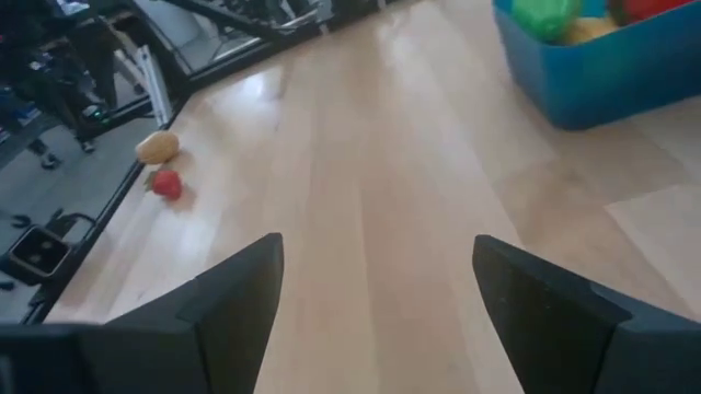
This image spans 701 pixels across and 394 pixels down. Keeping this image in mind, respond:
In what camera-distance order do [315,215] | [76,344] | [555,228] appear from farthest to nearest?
[315,215] > [555,228] > [76,344]

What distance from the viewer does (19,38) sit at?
1.081 ft

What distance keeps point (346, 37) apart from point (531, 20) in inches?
14.97

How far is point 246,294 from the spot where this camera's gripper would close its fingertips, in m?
0.05

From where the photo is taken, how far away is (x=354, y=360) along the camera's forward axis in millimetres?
187

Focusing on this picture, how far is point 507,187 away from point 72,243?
0.46m

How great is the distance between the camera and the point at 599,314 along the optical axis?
62 mm

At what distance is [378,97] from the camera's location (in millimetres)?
393

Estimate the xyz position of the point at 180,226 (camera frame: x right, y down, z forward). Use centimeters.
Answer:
(-17.5, 3.1, 36.7)

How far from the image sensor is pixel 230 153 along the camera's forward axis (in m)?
0.44

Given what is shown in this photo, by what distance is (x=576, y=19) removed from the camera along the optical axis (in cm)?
27.0

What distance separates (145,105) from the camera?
28.39 inches

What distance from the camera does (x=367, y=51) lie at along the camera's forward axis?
0.50 metres

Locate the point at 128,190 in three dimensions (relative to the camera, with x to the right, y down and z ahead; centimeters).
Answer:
(-30.5, -0.7, 48.8)

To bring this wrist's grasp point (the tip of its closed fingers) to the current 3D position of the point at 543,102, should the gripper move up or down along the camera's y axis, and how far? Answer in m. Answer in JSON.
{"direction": "up", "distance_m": 0.086}

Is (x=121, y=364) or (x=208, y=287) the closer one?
(x=121, y=364)

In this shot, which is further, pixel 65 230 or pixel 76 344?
pixel 65 230

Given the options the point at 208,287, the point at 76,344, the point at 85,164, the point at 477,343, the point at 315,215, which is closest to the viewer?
the point at 76,344

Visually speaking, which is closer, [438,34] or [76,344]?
[76,344]

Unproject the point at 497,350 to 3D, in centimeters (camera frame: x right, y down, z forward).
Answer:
(6.8, 7.1, 16.2)

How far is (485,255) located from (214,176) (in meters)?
0.37

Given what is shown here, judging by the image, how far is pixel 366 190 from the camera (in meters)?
0.29

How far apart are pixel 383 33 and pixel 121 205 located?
1.438ft

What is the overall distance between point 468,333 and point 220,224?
0.819 feet

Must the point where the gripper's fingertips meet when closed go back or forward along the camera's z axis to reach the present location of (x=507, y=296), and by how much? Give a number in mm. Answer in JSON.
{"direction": "back", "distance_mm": 21}

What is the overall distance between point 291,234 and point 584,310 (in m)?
0.24

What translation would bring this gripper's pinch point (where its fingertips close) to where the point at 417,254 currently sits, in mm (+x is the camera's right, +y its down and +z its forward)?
(32, 18, 115)
